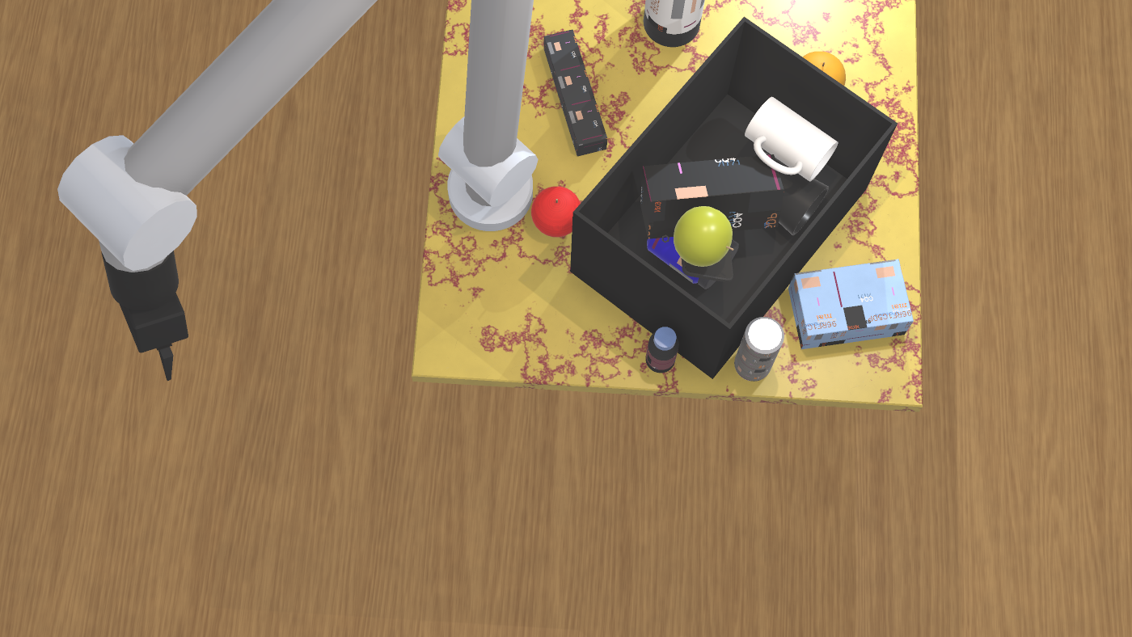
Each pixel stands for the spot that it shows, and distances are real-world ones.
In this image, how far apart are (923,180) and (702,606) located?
1.017 m

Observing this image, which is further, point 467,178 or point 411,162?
point 411,162

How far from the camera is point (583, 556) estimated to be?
3025mm

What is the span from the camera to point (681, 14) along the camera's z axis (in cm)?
232.2

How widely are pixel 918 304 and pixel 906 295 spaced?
70 millimetres

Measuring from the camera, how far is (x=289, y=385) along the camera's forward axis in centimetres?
313.1

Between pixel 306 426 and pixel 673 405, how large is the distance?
2.392ft

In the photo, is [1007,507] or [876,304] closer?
[876,304]

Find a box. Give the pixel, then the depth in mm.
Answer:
(713, 187), 2146 mm

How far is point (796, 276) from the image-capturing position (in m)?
2.225

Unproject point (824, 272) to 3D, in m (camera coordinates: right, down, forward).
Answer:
(0.366, -0.066, 2.228)

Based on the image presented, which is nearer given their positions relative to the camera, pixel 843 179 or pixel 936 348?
pixel 843 179

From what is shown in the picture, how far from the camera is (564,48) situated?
7.764ft

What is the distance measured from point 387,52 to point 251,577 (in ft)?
3.783

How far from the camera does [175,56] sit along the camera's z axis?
11.054 feet

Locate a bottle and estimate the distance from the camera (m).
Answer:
(662, 350), 2.164 m

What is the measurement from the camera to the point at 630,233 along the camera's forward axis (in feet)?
7.569

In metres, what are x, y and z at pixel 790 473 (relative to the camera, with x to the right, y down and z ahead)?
(0.440, 0.304, 3.086)

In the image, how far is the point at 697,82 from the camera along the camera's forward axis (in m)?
2.174
